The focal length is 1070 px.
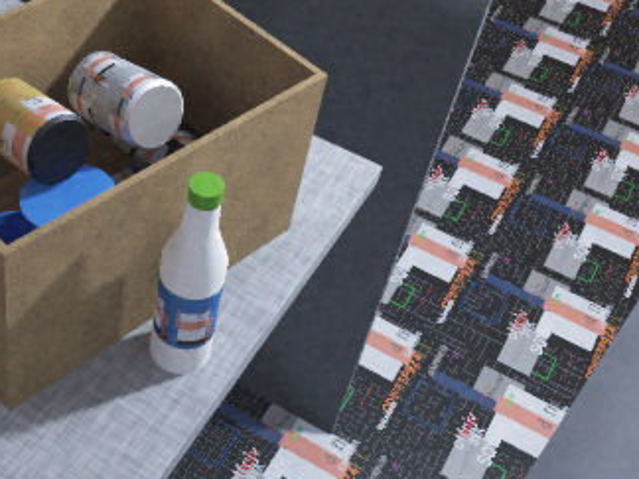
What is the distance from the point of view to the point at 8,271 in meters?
0.825

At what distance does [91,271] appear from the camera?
36.35 inches

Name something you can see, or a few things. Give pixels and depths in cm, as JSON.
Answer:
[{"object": "bottle", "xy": [190, 280], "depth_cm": 93.3}]

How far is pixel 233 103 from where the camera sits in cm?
114.1

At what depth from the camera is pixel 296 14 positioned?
60.69 inches

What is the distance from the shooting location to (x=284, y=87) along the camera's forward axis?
107.3 cm

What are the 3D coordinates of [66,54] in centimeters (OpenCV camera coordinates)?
(-27.0, -19.9, 111.2)

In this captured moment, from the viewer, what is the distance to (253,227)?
1120 mm

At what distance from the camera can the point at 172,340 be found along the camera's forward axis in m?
0.997

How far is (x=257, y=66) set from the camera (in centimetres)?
108.6
